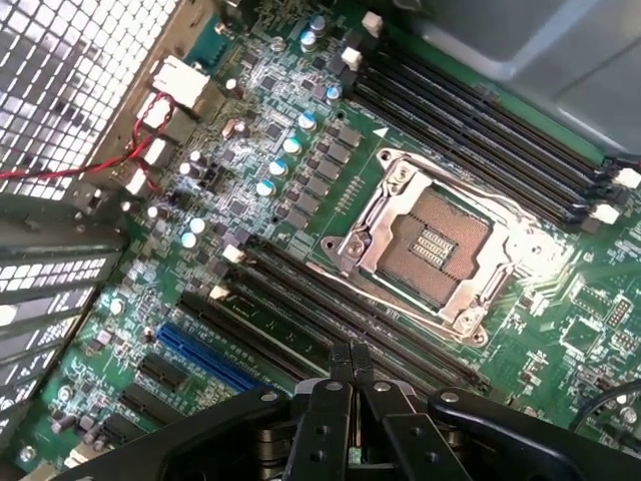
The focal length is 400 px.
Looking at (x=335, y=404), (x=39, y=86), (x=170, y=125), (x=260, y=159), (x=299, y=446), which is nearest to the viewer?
(x=299, y=446)

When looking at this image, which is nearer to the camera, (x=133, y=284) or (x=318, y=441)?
(x=318, y=441)

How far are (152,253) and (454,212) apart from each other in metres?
0.165

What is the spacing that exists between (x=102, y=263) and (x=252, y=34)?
147mm

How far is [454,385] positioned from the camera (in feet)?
0.669

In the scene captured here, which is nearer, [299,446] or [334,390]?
[299,446]

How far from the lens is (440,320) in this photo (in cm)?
20.7

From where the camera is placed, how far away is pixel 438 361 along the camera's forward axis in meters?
0.205

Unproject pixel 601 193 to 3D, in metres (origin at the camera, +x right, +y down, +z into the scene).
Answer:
(0.137, -0.025, 0.190)

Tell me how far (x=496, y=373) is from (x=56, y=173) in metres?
0.233

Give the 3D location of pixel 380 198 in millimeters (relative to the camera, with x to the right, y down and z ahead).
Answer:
(31, -24, 206)

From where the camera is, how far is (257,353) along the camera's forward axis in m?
0.205

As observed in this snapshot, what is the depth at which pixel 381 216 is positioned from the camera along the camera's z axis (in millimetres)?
203

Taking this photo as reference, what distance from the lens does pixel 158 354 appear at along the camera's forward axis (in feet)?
0.719

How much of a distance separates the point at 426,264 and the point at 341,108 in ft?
0.310

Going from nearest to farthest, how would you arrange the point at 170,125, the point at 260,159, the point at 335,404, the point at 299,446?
the point at 299,446, the point at 335,404, the point at 170,125, the point at 260,159

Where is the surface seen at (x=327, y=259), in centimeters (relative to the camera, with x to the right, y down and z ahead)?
(0.4, 0.8, 21.2)

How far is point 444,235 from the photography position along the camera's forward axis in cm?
20.6

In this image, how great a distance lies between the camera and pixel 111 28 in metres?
0.151

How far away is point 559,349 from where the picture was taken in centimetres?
20.6

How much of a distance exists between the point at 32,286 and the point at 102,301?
60mm

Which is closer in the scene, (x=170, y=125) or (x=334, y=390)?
(x=334, y=390)

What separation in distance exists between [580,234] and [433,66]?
117mm
